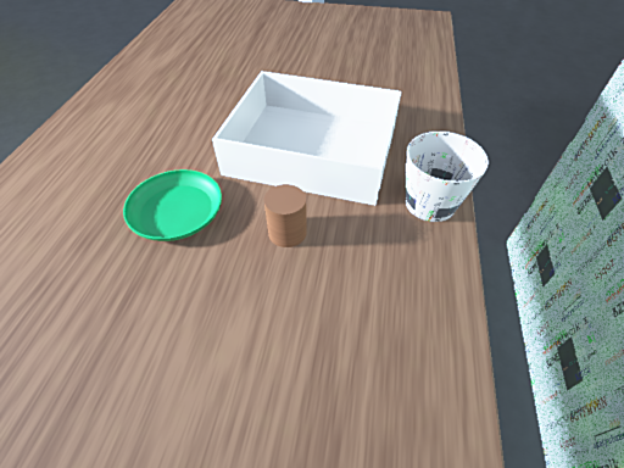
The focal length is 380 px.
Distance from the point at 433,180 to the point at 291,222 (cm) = 12.5
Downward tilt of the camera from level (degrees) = 51
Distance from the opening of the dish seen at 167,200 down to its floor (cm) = 1.2
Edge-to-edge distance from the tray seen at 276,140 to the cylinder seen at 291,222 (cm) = 4.0
